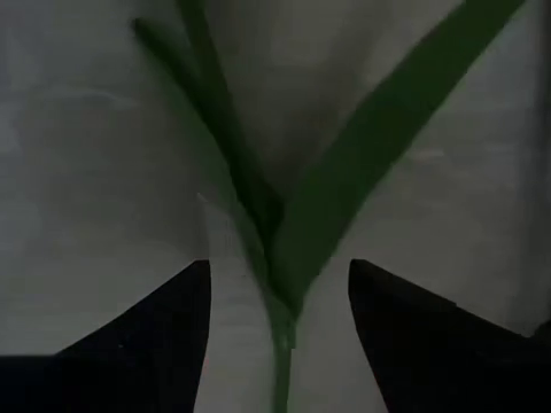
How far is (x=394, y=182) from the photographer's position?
120 mm

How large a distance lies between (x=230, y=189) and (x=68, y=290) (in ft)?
0.209

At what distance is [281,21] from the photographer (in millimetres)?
95

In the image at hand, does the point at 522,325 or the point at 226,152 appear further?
the point at 522,325

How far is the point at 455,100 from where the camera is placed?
11.2cm

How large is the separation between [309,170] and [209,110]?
3.4 centimetres

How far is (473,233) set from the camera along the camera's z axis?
134mm

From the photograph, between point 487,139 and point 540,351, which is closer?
point 540,351

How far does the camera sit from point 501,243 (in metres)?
0.138

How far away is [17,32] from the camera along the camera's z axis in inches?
3.35

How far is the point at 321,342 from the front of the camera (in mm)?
144

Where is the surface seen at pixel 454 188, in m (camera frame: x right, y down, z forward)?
(0.057, -0.006, 0.125)

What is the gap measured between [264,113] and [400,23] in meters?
0.042

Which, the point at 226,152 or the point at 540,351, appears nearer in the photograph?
the point at 540,351

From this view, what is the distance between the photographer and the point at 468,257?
13.8 centimetres

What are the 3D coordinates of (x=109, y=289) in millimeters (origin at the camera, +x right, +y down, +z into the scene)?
(-55, 28, 119)

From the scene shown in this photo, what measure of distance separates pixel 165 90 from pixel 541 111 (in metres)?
0.112

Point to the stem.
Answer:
[273,310]
